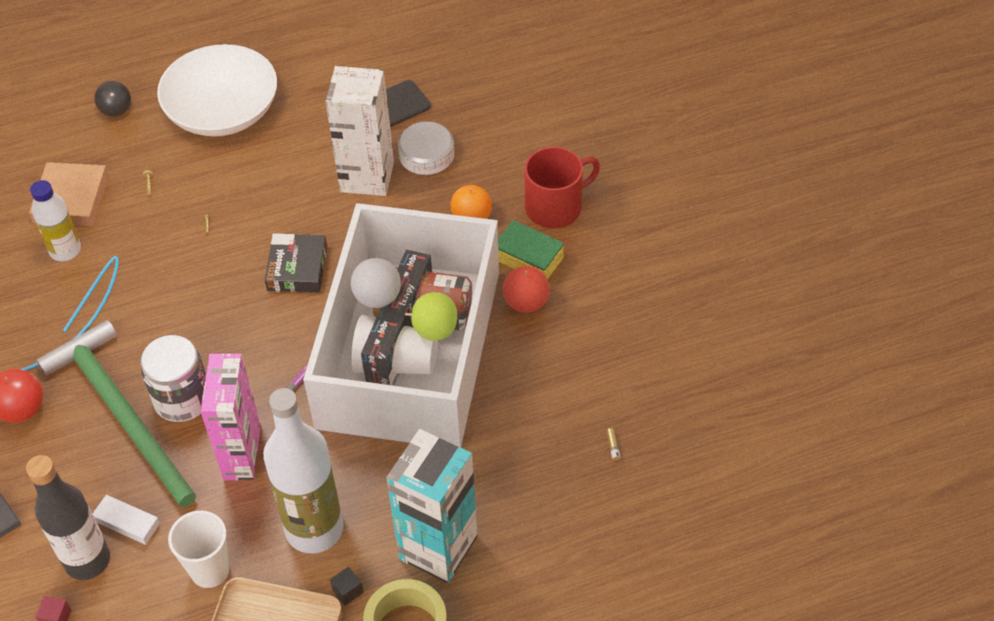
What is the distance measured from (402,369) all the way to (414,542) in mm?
279

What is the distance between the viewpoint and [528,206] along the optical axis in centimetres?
224.3

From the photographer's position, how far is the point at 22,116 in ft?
7.90

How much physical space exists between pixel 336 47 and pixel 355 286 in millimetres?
611

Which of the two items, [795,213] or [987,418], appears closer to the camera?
[987,418]

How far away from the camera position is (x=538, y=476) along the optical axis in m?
2.00

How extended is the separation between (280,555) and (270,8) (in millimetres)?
1023

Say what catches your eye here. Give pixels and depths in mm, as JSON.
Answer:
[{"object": "bottle", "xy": [302, 478], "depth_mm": 1792}, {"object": "cup", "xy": [199, 543], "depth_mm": 1919}]

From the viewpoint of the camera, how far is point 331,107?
2.15 m

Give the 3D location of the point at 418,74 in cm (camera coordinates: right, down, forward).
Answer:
(-12.5, -37.9, 244.6)

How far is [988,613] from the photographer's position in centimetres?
187.3

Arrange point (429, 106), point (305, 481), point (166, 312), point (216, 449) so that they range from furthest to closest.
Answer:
point (429, 106)
point (166, 312)
point (216, 449)
point (305, 481)

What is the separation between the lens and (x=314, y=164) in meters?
2.34

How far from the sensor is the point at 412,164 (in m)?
2.30

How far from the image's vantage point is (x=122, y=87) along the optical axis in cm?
237.4

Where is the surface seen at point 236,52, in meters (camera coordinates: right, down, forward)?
(-0.415, -0.411, 2.424)

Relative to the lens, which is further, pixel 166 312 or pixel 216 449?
pixel 166 312

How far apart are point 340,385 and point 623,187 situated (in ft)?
1.95
